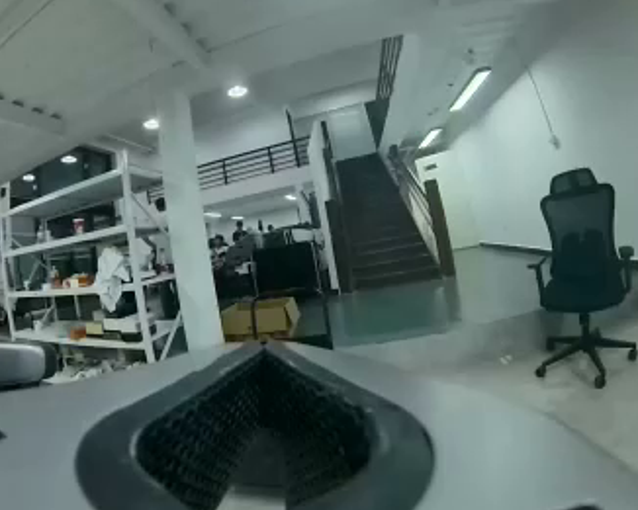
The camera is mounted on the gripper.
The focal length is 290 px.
Operator: depth of the spot at pixel <415, 83>
Give it in metres. Leave out the unit.
Robot: 3.24
Operator: Say whether the spot at pixel <276, 184> is located less than 20 meters from the camera that shot this. Yes or no?
Robot: Yes.
Operator: Tell me if the spot at pixel <184, 258> is nearer to the camera than 5 meters. Yes or no?
Robot: Yes.
Operator: The spot at pixel <490, 94> is less than 6 meters from camera, true? Yes or no?
Robot: Yes.
Operator: Find the distance between the spot at pixel <106, 14> and the camera. Give it in metres. Leave out the unit.
Robot: 1.24
Operator: For this image, determine the depth of the spot at pixel <500, 231>. Give it in metres. Leave out the unit.
Robot: 4.62
